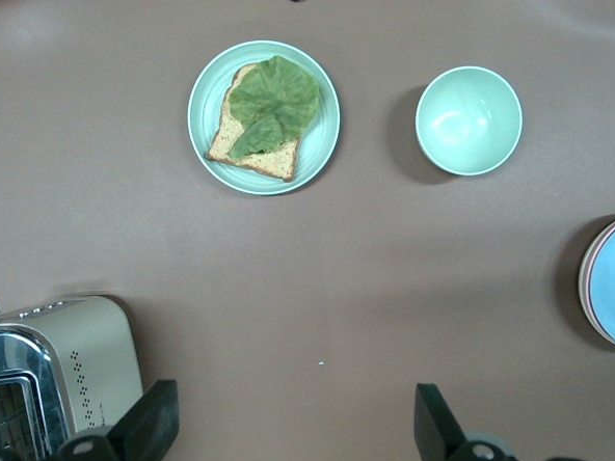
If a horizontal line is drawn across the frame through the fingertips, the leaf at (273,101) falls above it.
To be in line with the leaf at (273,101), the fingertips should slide 0.053 metres left.
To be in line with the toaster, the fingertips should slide 0.251 metres left.
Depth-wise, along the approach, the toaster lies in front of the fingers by 0.232 metres.
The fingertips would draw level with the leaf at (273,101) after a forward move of 0.378 metres.
